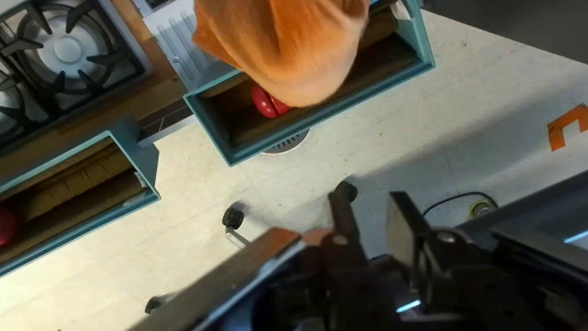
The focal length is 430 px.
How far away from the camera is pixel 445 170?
1.441m

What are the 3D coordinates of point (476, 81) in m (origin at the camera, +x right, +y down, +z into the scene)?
(0.560, -0.258, 1.301)

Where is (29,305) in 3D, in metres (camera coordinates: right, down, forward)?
(-0.870, 0.461, 1.416)

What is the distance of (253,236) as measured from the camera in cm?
142.5

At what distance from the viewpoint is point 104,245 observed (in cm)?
134.4

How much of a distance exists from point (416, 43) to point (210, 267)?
1.160 m

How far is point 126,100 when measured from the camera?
0.612 m

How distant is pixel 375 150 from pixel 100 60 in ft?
3.161

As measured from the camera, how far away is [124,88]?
1.954 ft

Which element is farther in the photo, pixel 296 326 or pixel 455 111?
pixel 455 111

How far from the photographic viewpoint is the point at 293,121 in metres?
0.504

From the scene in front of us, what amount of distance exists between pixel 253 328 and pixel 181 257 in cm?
138.4

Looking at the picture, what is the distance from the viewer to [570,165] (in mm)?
1474

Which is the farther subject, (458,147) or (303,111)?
(458,147)

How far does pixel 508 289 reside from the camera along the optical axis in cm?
9.3

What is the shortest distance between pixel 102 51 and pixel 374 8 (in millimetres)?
348

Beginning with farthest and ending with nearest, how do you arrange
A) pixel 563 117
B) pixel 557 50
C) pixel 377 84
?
pixel 563 117 > pixel 377 84 > pixel 557 50

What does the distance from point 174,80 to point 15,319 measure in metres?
1.294

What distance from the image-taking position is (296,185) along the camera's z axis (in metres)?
1.382

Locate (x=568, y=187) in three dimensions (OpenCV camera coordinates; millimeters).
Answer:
(109, 9, 166)

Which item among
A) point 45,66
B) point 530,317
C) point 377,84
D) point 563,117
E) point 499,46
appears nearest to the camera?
point 530,317

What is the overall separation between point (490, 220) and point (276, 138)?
1.167 feet

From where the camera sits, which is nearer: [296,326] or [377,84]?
[296,326]
